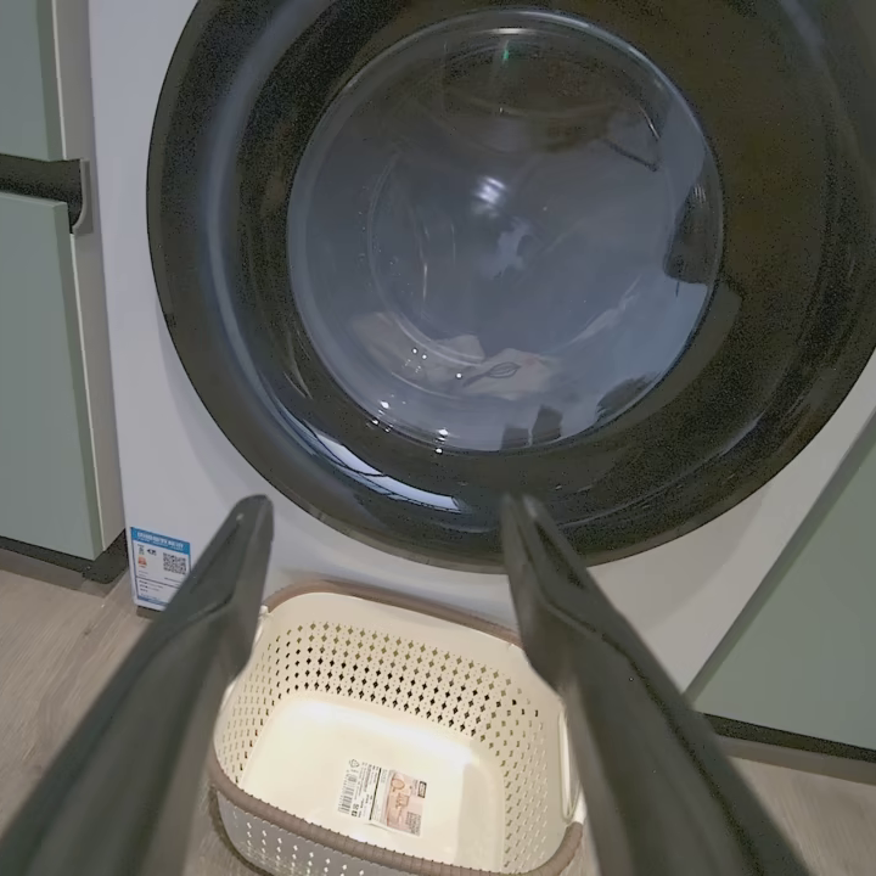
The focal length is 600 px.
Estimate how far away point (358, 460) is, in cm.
49.0
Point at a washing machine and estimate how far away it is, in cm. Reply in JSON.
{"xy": [540, 247], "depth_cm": 41.5}
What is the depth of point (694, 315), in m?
0.394
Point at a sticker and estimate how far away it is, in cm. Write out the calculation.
Location: (377, 795)
Opposite edges: (342, 785), (422, 807)
Size in pixels = sqrt((422 - 342)^2 + (807 - 785)^2) = 83 px
True size ≈ 7.8 cm
Distance = focal length * true size / size in pixels = 600 * 7.8 / 83 = 56.4 cm
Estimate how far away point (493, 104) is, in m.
0.377
